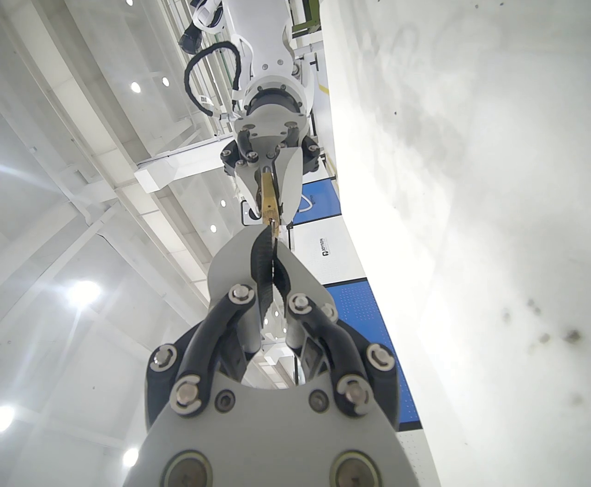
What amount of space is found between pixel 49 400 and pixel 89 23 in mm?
5314

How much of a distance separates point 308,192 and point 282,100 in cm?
440.1

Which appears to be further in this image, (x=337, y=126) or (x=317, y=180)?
(x=317, y=180)

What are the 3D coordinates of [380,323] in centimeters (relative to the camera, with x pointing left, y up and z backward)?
(-104.7, -81.1, -227.2)

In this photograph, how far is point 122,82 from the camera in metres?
3.630

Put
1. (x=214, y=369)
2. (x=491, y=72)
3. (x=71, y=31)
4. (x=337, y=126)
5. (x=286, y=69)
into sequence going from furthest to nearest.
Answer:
1. (x=71, y=31)
2. (x=337, y=126)
3. (x=286, y=69)
4. (x=491, y=72)
5. (x=214, y=369)

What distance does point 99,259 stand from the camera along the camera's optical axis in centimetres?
300.0

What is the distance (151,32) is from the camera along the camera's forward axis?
4.006 meters

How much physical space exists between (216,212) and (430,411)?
5.629 meters

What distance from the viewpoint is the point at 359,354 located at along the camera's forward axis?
7.4 cm

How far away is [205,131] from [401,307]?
6224 millimetres

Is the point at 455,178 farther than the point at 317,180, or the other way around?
the point at 317,180

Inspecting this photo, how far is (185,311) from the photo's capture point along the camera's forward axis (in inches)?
173.04

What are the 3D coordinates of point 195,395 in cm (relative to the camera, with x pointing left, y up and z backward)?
(2.2, -3.9, -5.6)

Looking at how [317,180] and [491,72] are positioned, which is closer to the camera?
[491,72]

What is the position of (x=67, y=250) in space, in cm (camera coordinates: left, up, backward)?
(260.7, -4.8, -256.5)

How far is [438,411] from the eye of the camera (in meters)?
0.277

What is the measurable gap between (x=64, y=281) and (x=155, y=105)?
3.718m

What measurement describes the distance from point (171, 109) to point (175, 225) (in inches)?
112.21

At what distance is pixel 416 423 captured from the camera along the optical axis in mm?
1597

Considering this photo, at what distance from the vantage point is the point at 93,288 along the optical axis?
284.7 centimetres

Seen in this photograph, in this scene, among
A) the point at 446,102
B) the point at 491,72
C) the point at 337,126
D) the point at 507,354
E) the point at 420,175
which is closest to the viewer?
the point at 491,72

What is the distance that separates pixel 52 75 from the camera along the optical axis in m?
2.640
